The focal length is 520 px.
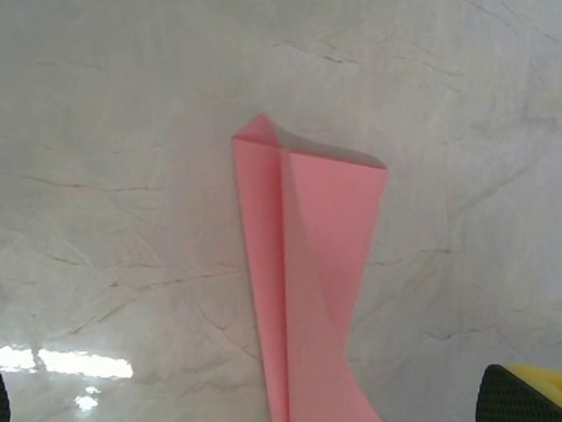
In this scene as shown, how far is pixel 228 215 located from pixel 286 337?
6.3cm

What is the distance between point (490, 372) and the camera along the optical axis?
9.4 cm

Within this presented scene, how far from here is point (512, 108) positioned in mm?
267

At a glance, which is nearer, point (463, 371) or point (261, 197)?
point (261, 197)

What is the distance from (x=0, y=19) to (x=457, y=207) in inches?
8.51

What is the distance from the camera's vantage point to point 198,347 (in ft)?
0.62

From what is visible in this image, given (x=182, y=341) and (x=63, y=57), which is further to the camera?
(x=182, y=341)

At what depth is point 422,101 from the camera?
8.85 inches

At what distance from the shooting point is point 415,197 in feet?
0.79

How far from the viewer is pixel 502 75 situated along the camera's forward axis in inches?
9.99

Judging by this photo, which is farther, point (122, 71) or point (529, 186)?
point (529, 186)

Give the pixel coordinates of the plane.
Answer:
(316, 302)

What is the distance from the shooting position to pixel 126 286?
0.540 ft

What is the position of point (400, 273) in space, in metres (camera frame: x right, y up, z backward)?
(0.056, -0.029, -0.249)

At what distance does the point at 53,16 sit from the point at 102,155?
40 millimetres

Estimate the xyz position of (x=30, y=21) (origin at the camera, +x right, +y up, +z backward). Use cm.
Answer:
(-6.5, 4.9, -12.6)

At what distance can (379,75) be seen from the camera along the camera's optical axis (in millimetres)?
205

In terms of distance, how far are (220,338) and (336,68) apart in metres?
0.11
